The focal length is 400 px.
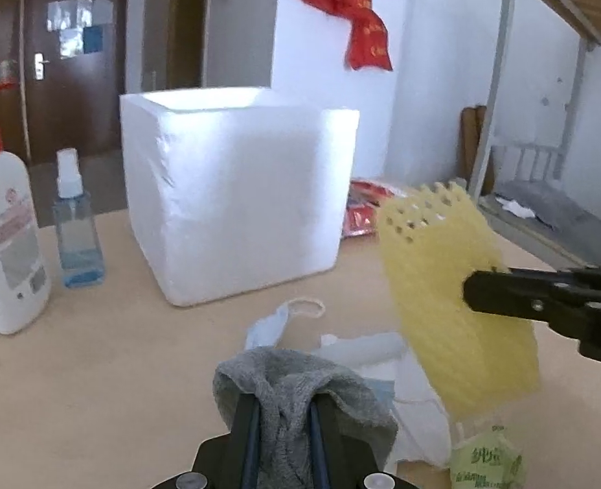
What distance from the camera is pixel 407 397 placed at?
0.248 metres

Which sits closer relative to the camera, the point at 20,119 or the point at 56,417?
the point at 56,417

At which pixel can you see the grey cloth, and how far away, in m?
[300,415], 0.107 m

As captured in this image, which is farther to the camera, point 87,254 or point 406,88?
point 406,88

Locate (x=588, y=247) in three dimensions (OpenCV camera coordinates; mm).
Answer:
(1189, -36, 1339)

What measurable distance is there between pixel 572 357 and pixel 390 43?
1.847m

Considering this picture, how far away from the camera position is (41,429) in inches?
7.55

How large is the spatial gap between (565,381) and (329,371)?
0.935 feet

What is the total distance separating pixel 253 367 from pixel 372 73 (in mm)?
1940

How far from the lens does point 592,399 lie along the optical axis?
0.260m

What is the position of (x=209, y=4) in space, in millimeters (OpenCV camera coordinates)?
(-491, -1394, 1951)

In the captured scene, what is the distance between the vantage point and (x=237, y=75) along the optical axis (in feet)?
5.958

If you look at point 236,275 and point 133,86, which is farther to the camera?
point 133,86

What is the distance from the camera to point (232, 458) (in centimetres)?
8.2

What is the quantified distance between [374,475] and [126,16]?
13.630ft

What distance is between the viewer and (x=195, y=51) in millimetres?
2558

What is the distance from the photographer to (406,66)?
1893mm

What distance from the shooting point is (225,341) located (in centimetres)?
29.1
